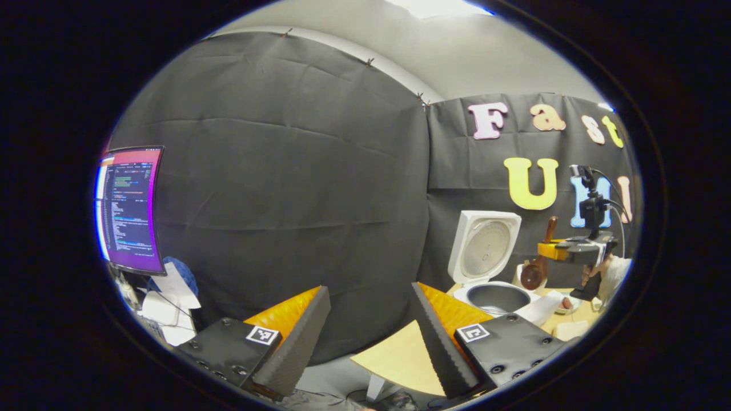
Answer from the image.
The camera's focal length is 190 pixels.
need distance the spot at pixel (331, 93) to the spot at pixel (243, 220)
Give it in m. It comes to 0.747 m.
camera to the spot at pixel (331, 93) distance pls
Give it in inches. Its depth is about 28.0 in.
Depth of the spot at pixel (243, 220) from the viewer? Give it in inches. Depth: 20.2 in.
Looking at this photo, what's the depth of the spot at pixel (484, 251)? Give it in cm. I'd estimate 49.1 cm.
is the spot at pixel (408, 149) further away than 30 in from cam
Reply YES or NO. YES
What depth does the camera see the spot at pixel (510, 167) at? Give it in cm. 83.2 cm from the camera.
